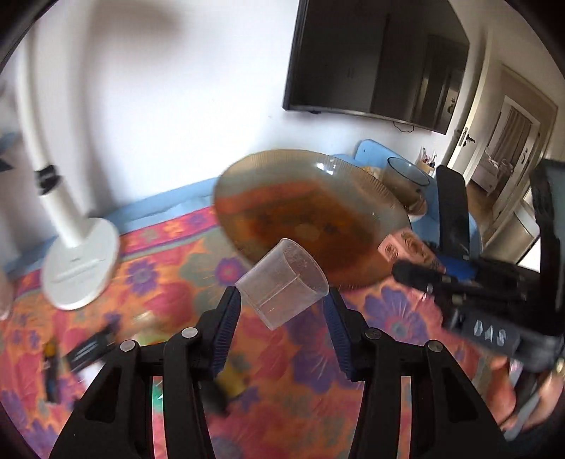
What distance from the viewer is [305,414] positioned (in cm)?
15.5

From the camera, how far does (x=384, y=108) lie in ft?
1.288

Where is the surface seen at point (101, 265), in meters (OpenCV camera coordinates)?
(-0.232, 0.038, 0.209)

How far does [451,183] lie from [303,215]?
0.276m

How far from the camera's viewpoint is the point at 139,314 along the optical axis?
0.647ft

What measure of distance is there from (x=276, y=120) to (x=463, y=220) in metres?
0.402

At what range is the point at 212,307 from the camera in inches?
8.79

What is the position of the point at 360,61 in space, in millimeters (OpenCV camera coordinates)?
(142, -308, 272)

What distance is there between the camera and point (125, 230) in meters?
0.270

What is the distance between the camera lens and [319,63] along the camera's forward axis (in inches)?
9.67

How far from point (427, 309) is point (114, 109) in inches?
21.48

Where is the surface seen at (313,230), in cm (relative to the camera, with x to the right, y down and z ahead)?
(5.1, -0.9, 32.7)

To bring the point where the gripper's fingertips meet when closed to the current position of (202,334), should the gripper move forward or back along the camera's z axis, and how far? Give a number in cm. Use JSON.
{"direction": "back", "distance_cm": 5.6}

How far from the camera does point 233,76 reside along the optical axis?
11.19 inches

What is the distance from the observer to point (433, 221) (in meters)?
0.421

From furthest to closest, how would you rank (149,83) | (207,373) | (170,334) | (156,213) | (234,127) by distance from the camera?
(234,127), (156,213), (149,83), (170,334), (207,373)

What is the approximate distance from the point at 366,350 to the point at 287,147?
18.28 inches

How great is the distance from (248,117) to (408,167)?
0.350m

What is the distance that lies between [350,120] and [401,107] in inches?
5.85

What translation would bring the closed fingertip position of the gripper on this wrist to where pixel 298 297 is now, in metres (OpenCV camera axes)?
(0.010, -0.003, -0.021)

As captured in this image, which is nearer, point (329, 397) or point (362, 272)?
point (329, 397)

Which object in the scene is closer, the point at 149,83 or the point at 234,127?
the point at 149,83

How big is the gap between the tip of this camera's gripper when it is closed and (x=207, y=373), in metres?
0.075

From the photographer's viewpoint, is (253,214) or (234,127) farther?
(234,127)

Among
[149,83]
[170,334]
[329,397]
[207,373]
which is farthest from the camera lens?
[149,83]

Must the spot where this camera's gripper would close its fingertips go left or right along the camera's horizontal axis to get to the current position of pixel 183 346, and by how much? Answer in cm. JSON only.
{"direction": "left", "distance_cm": 3.4}

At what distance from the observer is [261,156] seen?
1.087 feet
